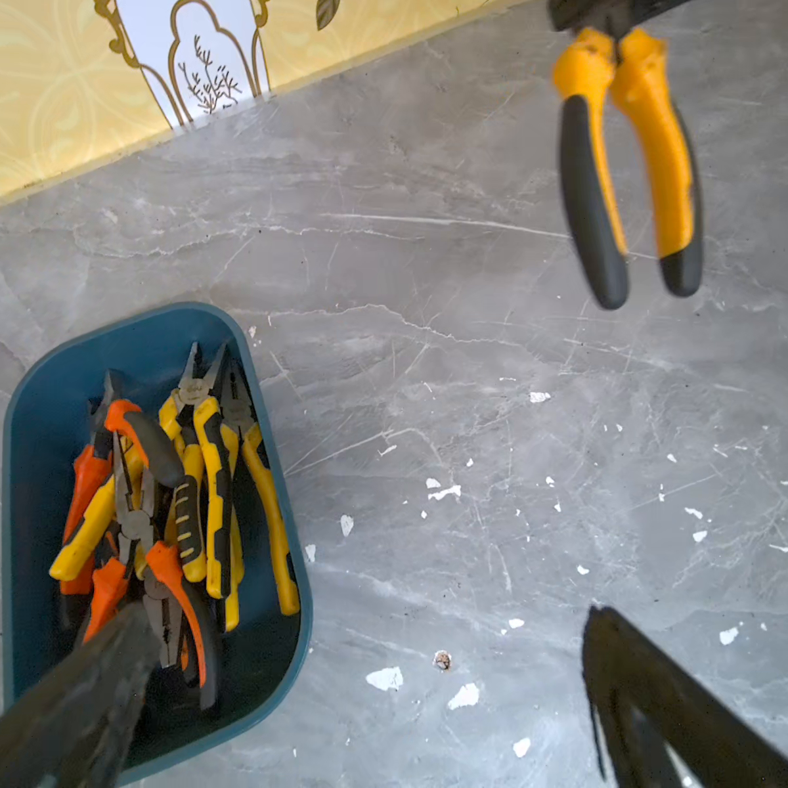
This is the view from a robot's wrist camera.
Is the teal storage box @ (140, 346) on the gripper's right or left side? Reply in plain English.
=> To center on the teal storage box @ (140, 346), the arm must translate left.
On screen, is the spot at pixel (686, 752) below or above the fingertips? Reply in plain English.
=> The spot at pixel (686, 752) appears below the fingertips in the image.
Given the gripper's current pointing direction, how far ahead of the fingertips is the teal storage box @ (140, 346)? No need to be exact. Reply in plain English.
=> The fingertips would draw level with the teal storage box @ (140, 346) after a forward move of 24 centimetres.
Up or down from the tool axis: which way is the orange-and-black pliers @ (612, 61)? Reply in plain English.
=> In the gripper frame, pointing straight at the orange-and-black pliers @ (612, 61) requires the gripper to move up.
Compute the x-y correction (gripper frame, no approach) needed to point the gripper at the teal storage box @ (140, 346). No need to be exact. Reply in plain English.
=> The alignment correction needed for the teal storage box @ (140, 346) in the gripper's frame is 16 centimetres to the left and 4 centimetres down.
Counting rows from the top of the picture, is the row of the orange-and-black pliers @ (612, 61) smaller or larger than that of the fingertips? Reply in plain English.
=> The row number is smaller for the orange-and-black pliers @ (612, 61).
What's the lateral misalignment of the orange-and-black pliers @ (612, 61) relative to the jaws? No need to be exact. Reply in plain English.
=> The lateral shift required before the jaws line up with the orange-and-black pliers @ (612, 61) is 9 centimetres to the right.
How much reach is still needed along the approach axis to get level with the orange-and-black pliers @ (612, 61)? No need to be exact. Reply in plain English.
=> In the gripper's forward direction, the gap from the tips to the orange-and-black pliers @ (612, 61) measures 13 centimetres.
